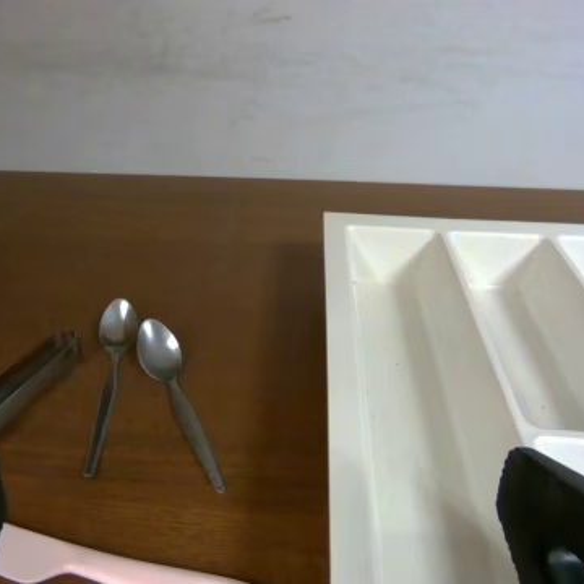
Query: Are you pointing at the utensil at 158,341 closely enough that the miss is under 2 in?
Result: no
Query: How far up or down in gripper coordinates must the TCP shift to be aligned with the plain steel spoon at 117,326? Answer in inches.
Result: down by 4.5 in
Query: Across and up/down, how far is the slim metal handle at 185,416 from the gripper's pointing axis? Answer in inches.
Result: left by 1.7 in; down by 5.4 in
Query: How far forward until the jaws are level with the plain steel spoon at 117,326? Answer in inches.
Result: 10.1 in
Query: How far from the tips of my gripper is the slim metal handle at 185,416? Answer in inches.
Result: 9.2 in
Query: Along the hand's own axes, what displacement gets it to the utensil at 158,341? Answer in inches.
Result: left by 2.5 in; down by 4.3 in; forward by 8.9 in
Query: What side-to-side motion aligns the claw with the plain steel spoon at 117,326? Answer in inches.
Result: left by 3.9 in
